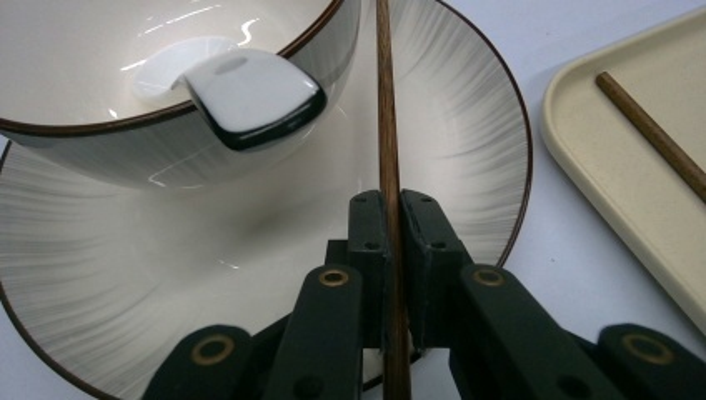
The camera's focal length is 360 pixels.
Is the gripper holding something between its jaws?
Yes, it is.

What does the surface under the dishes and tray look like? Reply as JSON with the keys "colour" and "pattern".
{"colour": "pale bluish white", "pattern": "plain"}

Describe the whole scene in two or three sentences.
A dark robotic gripper holds a thin brown wooden stick, like a chopstick, above a pale dish with a brown rim. A matching bowl at the upper left has a white utensil with a dark edge resting over its rim. To the right, a cream tray holds another brown stick.

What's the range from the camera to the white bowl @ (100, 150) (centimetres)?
approx. 8.0 cm

